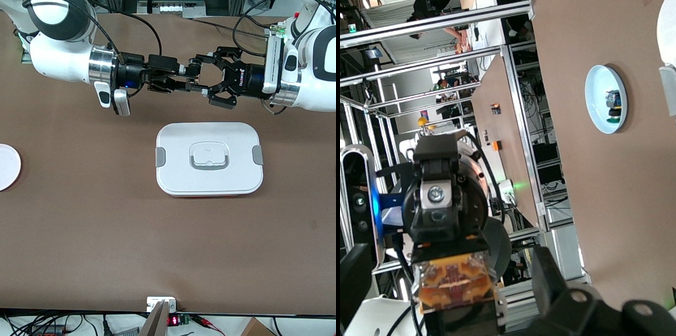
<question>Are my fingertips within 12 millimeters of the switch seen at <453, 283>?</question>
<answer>Nope.</answer>
